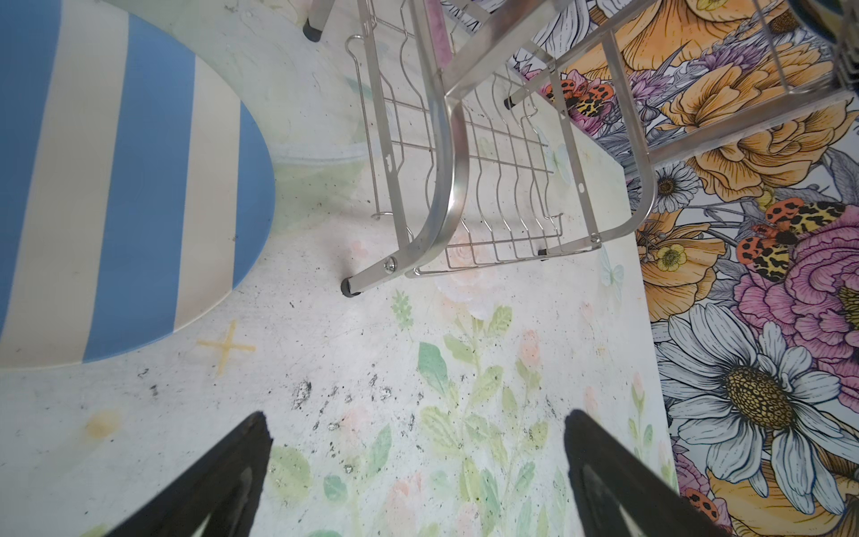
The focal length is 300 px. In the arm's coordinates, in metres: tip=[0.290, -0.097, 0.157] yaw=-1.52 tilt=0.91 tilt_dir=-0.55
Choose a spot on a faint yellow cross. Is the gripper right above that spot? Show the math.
Faint yellow cross: at (228, 345)
Spot straight below the gripper: (294, 379)
Error right in the image ≈ -0.043 m
Error up in the image ≈ 0.022 m
Image right, in the arm's axes = (cos(yaw), sin(yaw)) = (cos(-1.52), sin(-1.52)) = (0.051, -0.999)
Image up, in the arm's axes = (-sin(yaw), cos(yaw)) = (0.999, 0.051)
Move = error right × image right + error up × image up = -0.043 × (0.051, -0.999) + 0.022 × (0.999, 0.051) = (0.020, 0.044) m
Goal = tip + move = (0.290, -0.097) + (0.020, 0.044) = (0.310, -0.053) m
Distance to move = √(0.020² + 0.044²) = 0.048 m
Lined up (within 0.02 m)? 0.048 ≥ 0.02, so no
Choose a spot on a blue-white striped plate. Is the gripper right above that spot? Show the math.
Blue-white striped plate: at (138, 176)
Spot straight below the gripper: (294, 379)
Error right in the image ≈ -0.103 m
Error up in the image ≈ 0.118 m
Image right, in the arm's axes = (cos(yaw), sin(yaw)) = (cos(-1.52), sin(-1.52)) = (0.051, -0.999)
Image up, in the arm's axes = (-sin(yaw), cos(yaw)) = (0.999, 0.051)
Move = error right × image right + error up × image up = -0.103 × (0.051, -0.999) + 0.118 × (0.999, 0.051) = (0.113, 0.109) m
Goal = tip + move = (0.290, -0.097) + (0.113, 0.109) = (0.403, 0.012) m
Distance to move = √(0.113² + 0.109²) = 0.157 m
Lined up (within 0.02 m)? 0.157 ≥ 0.02, so no
